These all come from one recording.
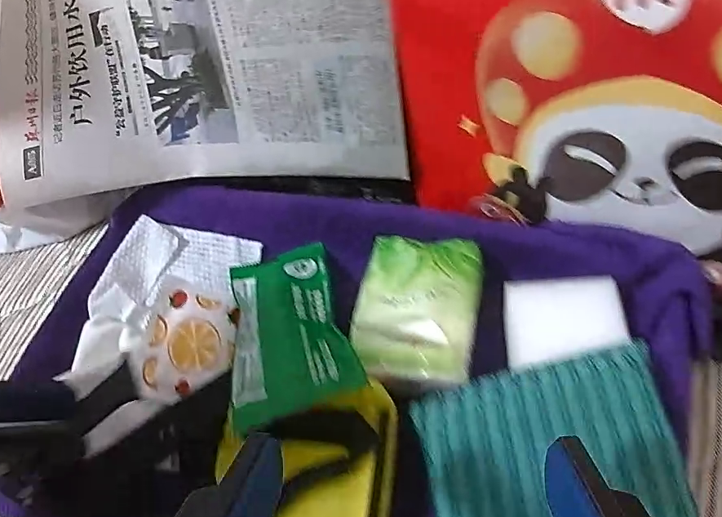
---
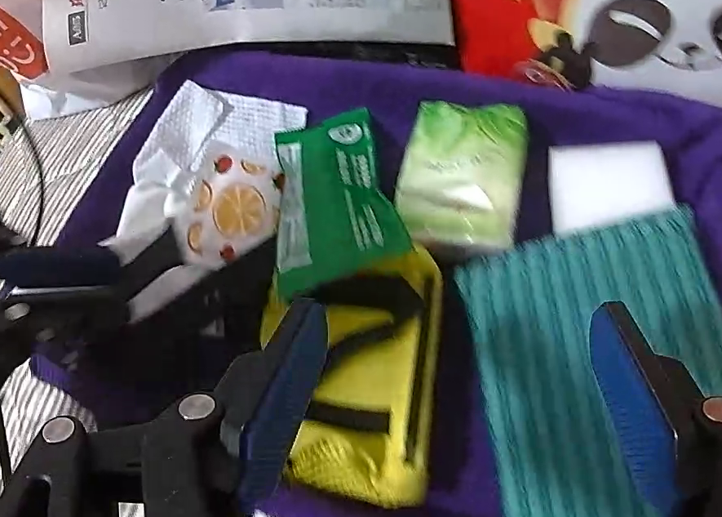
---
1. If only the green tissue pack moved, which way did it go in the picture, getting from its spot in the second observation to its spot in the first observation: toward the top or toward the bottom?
Toward the bottom.
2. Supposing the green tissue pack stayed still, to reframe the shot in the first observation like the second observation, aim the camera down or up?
Down.
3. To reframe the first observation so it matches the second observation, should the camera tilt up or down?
Down.
